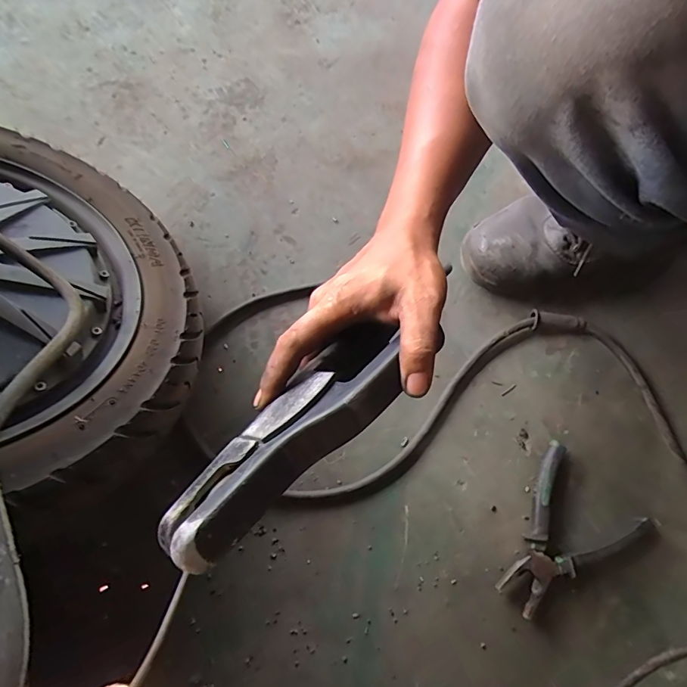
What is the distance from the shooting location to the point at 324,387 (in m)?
0.27

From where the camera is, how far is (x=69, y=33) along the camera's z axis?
2.234 feet

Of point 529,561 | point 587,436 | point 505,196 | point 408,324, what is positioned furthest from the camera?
point 505,196

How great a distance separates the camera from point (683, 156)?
208 millimetres

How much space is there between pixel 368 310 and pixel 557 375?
1.120 ft

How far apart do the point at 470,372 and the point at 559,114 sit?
348 millimetres

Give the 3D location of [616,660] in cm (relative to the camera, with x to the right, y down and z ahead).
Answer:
(26.9, 31.2, 43.9)

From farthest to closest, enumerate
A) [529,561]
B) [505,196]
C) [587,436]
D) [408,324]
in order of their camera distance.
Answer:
1. [505,196]
2. [587,436]
3. [529,561]
4. [408,324]

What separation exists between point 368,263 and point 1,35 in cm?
77.4

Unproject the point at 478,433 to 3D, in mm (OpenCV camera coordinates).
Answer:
(153, 102, 507)

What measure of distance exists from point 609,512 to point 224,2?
0.88 meters

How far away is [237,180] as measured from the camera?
59.7cm

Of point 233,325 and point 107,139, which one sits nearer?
point 233,325

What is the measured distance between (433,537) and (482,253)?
1.047 ft

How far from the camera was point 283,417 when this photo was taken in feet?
0.86

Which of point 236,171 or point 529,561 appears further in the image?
point 236,171

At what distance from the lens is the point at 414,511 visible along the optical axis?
486mm

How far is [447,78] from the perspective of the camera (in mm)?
329

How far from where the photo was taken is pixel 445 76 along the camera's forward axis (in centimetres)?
33.1

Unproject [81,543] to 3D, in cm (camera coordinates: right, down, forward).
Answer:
(-27.2, 20.8, 46.4)

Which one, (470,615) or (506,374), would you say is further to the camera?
(506,374)

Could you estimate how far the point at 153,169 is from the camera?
0.61 metres

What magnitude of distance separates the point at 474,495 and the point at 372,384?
293 mm
